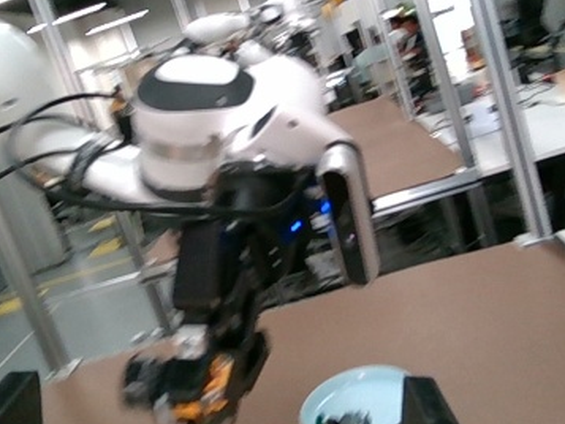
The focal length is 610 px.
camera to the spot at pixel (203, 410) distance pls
Approximately 0.502 m.

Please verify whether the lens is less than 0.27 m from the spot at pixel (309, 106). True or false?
false

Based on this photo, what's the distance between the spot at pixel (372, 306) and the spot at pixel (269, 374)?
My estimate is 0.270 m.

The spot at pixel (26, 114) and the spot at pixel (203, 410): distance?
0.325 m

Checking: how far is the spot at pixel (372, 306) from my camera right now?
Looks like 1.297 m.

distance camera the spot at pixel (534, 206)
Approximately 1.308 m.

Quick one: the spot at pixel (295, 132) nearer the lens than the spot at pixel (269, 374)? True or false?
true

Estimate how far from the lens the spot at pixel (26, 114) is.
0.584 m from the camera.

